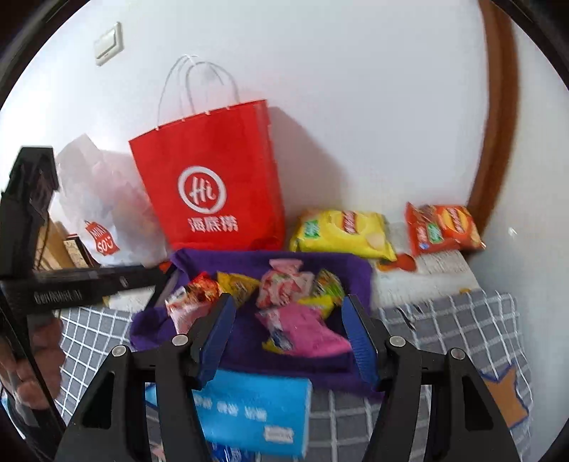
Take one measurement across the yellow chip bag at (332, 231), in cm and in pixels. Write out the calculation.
Real size ≈ 16.5 cm
Endpoints: (298, 228), (386, 237)
Size in pixels = √((386 - 298)² + (237 - 228)²) = 88 px
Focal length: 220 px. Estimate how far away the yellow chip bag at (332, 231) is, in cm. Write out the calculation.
Distance from the camera = focal length · real size / size in pixels = 220 · 16.5 / 88 = 41.2 cm
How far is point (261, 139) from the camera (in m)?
0.27
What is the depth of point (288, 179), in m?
0.42
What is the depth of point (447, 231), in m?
0.36
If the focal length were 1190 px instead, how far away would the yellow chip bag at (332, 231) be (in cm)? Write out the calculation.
Distance from the camera = focal length · real size / size in pixels = 1190 · 16.5 / 88 = 223.1 cm
